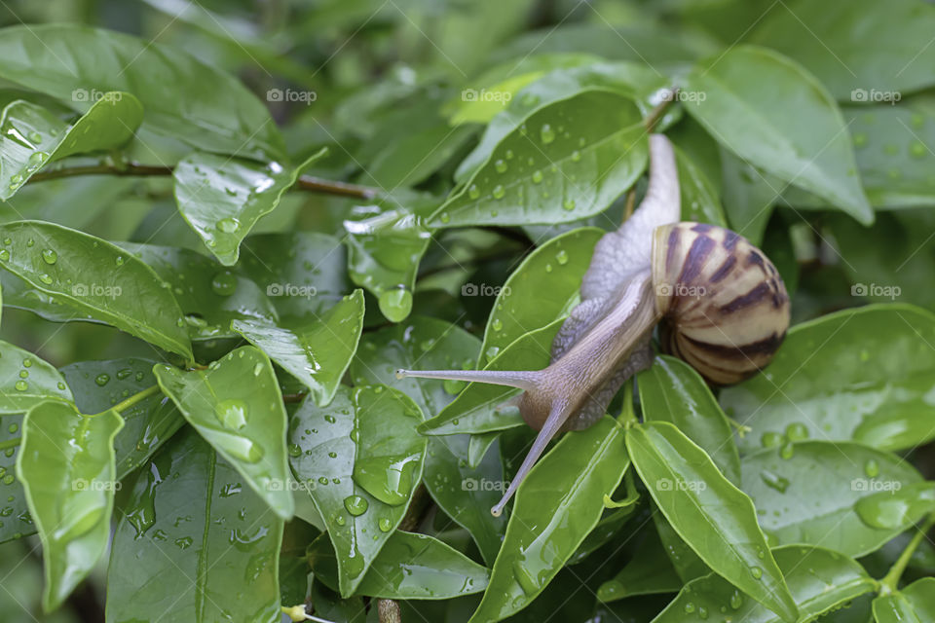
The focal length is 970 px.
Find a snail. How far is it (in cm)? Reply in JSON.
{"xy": [645, 295], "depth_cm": 17.8}
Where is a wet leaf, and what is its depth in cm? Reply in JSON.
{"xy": [554, 165], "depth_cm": 17.2}
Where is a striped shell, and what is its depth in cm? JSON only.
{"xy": [717, 301], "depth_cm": 17.7}
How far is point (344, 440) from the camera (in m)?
0.147
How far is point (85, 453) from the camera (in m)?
0.129
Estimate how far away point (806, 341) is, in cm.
18.0
